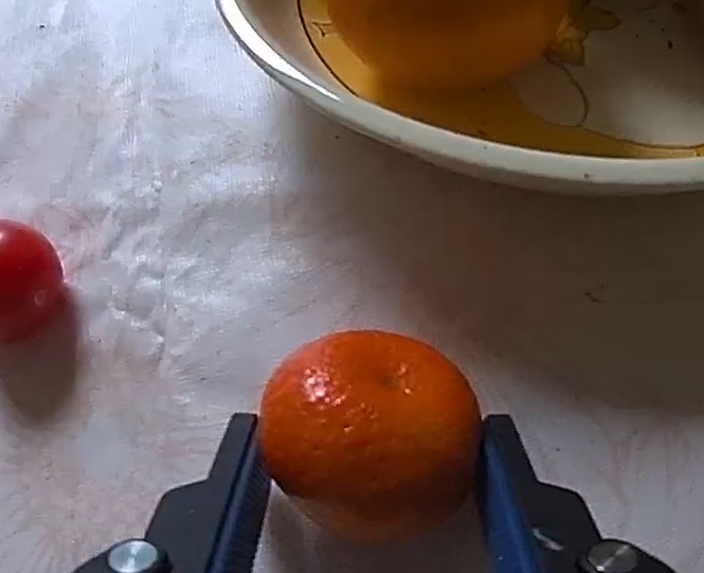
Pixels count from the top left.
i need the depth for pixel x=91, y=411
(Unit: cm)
14.5 centimeters
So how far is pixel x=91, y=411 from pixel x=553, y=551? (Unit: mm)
110 millimeters
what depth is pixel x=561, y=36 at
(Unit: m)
0.160 meters
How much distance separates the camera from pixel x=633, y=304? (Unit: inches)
5.2 inches
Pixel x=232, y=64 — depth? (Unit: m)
0.183 meters
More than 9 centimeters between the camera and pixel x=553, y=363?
yes
